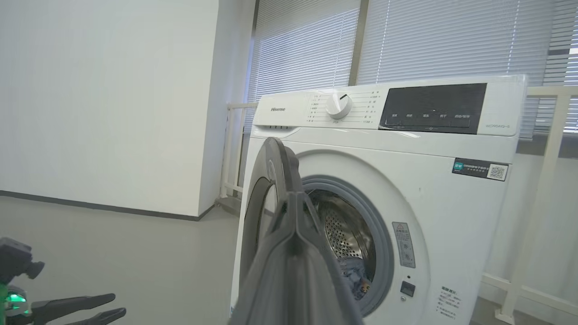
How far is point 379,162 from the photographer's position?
1.290ft

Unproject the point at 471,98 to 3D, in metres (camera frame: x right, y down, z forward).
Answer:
(0.271, -0.094, 0.318)

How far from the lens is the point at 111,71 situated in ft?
4.463

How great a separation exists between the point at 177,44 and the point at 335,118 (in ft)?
4.522

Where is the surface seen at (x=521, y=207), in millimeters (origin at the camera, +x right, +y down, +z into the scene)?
(933, 184, 840)

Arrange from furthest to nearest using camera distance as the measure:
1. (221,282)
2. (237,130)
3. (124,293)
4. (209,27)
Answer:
(237,130), (209,27), (221,282), (124,293)

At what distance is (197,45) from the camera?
137.2 centimetres

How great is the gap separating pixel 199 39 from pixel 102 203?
126.8 cm

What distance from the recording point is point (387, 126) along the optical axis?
0.386 metres

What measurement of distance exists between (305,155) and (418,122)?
23.6 cm

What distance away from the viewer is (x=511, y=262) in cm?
85.3

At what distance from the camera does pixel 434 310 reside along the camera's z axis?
1.095 feet

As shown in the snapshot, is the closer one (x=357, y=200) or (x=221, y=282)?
(x=357, y=200)

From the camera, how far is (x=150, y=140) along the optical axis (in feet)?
4.831

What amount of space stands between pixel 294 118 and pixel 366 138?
0.171m

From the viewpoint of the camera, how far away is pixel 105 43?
1.333 m

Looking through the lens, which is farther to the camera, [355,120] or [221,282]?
[221,282]
